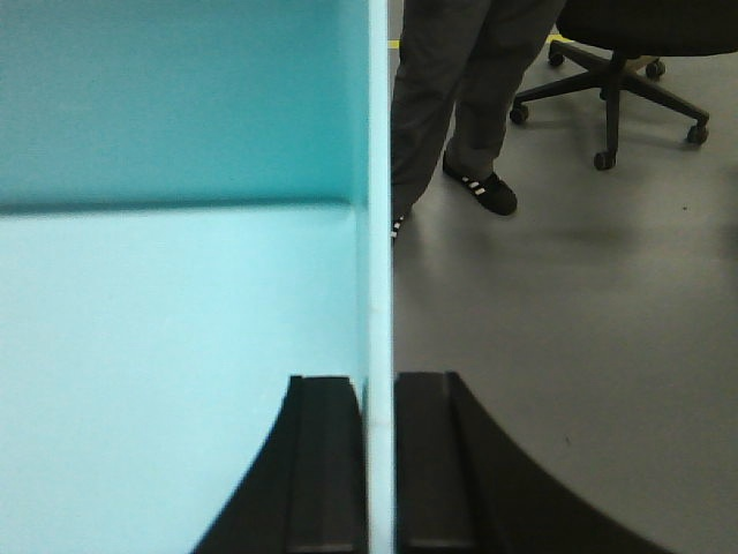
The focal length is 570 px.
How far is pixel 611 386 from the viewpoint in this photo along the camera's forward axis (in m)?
1.278

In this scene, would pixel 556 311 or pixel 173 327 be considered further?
pixel 556 311

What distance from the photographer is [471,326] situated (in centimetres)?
138.7

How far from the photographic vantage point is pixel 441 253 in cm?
152.8

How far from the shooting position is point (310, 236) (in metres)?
0.261

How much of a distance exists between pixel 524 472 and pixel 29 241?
244 millimetres

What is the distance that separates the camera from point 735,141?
1.747m

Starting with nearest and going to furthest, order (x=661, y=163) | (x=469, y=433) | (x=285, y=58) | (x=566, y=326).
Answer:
(x=469, y=433) → (x=285, y=58) → (x=566, y=326) → (x=661, y=163)

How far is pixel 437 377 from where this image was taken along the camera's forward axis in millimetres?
113

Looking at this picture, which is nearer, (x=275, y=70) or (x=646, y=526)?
(x=275, y=70)

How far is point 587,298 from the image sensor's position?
4.666 feet

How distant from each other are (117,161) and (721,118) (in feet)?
6.712

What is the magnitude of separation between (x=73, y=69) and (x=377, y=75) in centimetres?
12.5

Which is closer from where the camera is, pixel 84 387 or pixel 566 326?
pixel 84 387

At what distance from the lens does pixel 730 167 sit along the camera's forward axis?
1683 mm

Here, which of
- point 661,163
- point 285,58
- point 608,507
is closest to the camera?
point 285,58

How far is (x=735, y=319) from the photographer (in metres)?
1.370

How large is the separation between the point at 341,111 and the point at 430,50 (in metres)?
1.084

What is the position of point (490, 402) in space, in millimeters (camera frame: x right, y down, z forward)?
(270, 319, 1266)

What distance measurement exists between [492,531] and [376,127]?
0.080 metres

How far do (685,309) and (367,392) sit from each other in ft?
4.936

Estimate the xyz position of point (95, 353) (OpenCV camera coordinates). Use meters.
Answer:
(-0.109, 0.038, 0.229)

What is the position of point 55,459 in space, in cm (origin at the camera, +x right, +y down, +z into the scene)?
(-11.3, 7.3, 20.9)
